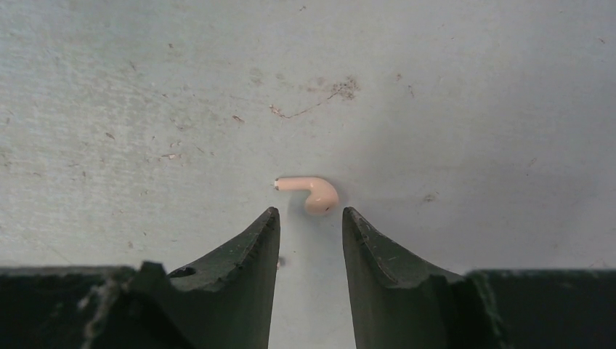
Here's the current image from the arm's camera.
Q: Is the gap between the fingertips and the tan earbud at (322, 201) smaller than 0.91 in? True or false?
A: true
